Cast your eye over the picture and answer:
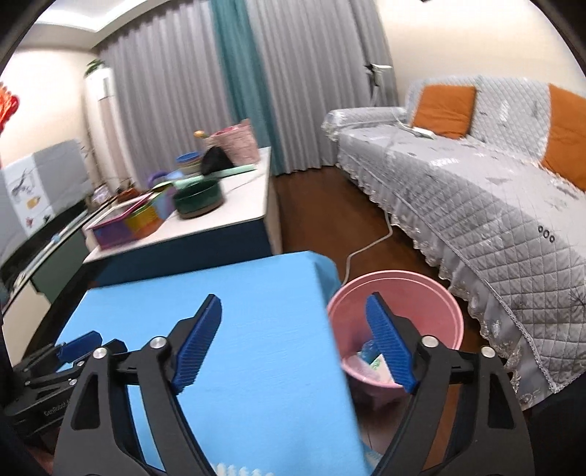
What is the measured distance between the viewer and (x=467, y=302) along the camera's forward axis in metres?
0.576

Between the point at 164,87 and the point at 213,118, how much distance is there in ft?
2.269

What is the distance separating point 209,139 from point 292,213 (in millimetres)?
720

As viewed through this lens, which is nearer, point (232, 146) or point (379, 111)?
point (232, 146)

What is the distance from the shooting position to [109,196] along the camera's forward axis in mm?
1481

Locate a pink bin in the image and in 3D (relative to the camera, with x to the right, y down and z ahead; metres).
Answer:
[396,304], at (0.228, 0.141, 0.445)

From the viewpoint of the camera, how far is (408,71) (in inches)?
56.76

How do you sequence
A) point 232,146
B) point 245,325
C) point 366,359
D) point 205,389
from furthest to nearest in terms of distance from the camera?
point 232,146
point 366,359
point 245,325
point 205,389

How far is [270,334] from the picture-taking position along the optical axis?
1.059 ft

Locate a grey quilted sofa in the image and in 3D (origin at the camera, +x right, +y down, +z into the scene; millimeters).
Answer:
(476,205), at (463, -87, 421)

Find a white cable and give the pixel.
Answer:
[370, 245]

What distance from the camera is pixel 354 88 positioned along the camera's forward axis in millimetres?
1859

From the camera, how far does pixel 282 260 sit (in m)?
0.478

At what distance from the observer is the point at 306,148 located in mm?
2153

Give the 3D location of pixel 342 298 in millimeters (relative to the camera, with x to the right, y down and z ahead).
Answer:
(97, 112, 417)

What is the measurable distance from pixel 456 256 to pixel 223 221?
0.652 meters

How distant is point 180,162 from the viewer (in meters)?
0.878

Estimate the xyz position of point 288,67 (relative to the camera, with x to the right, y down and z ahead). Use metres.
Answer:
(-0.039, -1.669, 1.698)

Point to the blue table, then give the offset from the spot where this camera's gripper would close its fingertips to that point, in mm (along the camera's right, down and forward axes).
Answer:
[238, 330], offset (-89, 109, 209)

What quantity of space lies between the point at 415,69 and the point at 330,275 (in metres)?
2.043

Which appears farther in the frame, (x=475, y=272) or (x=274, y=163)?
(x=274, y=163)
